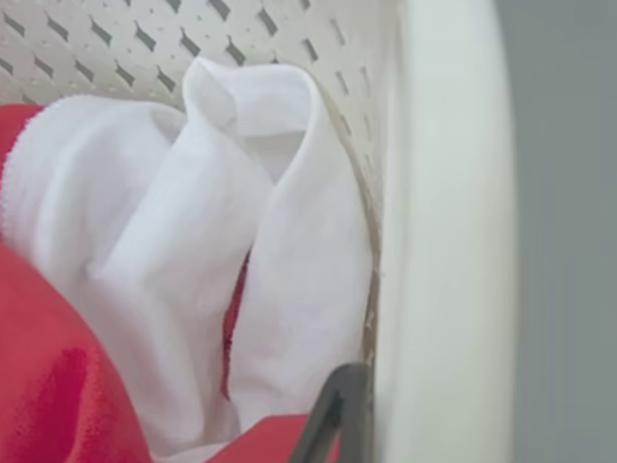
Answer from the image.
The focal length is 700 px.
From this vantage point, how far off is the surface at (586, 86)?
about 0.23 m
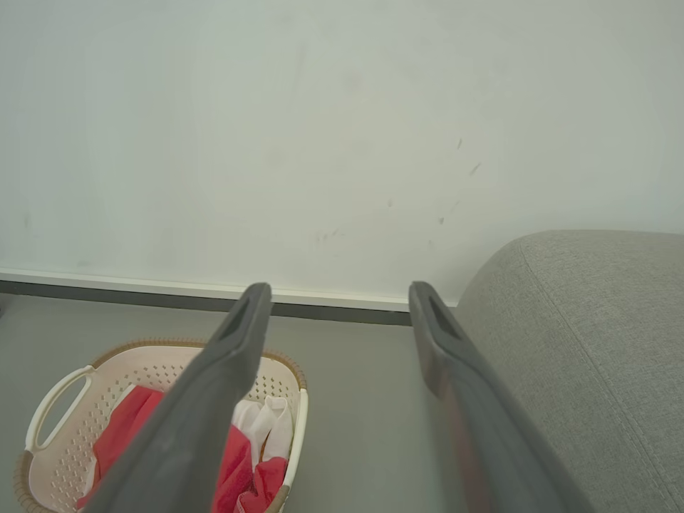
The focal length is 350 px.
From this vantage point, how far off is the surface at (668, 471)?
about 0.17 m
